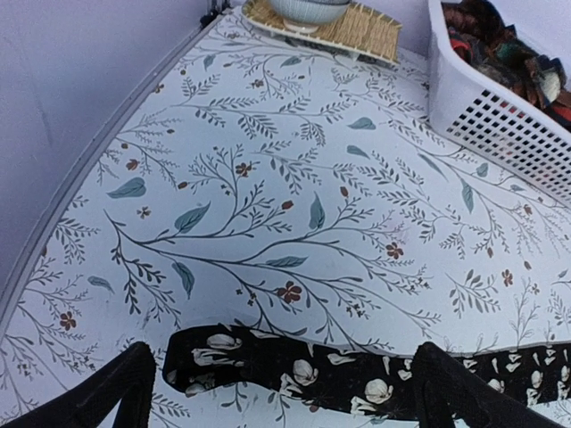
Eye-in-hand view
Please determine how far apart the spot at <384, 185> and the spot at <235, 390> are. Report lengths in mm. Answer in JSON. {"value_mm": 202}
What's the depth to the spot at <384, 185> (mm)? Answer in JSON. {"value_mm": 258}
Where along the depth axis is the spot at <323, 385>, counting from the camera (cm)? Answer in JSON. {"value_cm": 16.7}
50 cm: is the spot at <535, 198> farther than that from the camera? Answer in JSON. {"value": false}
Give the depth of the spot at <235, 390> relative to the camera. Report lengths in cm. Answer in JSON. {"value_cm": 16.9}
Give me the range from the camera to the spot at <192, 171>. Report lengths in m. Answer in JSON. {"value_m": 0.241}
